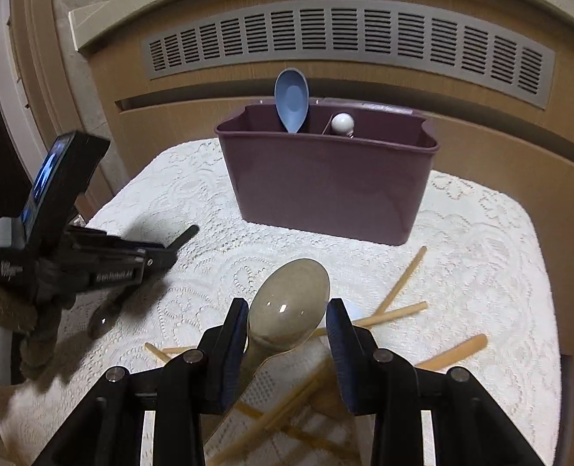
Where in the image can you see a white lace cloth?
(484, 245)

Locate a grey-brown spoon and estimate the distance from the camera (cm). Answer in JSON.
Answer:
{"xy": [289, 305], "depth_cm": 12.0}

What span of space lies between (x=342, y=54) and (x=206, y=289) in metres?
0.292

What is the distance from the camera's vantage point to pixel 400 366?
6.9 cm

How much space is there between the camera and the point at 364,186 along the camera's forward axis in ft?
0.681

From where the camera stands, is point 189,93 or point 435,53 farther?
point 189,93

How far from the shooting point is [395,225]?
0.225 m

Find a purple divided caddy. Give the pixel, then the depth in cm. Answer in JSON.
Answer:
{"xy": [328, 189], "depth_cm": 22.1}

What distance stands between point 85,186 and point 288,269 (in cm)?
13.2

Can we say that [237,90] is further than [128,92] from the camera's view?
No

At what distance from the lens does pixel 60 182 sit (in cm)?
11.1

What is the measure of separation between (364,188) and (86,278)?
0.212m

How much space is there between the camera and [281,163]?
0.712ft

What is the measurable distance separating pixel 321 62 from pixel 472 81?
18.1cm

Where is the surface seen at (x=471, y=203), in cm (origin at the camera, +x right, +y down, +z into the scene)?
(22.4, -3.7, 26.8)

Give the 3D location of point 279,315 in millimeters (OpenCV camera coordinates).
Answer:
(-3, 37, 117)

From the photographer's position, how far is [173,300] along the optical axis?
21.4cm

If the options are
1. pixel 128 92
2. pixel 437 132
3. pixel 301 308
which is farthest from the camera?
pixel 128 92

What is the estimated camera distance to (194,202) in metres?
0.315

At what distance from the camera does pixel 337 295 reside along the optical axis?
206 mm
